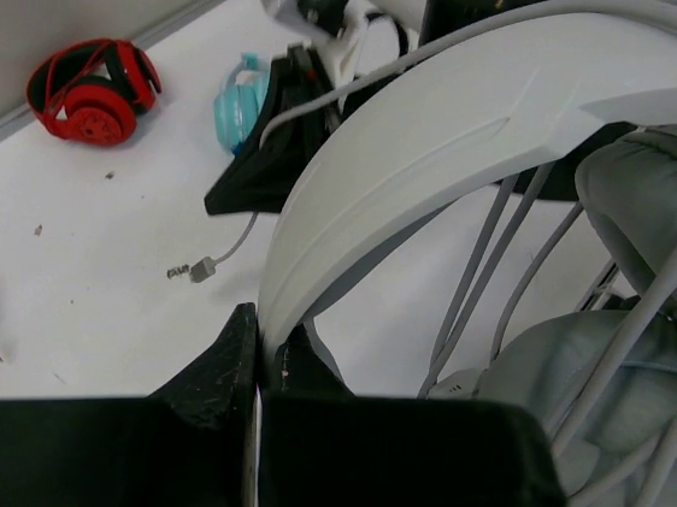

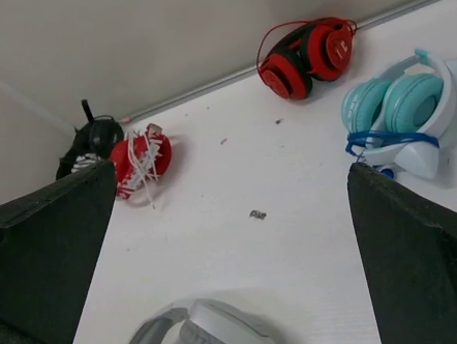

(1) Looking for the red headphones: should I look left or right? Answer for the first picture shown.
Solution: left
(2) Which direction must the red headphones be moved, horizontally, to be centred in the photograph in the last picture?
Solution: left
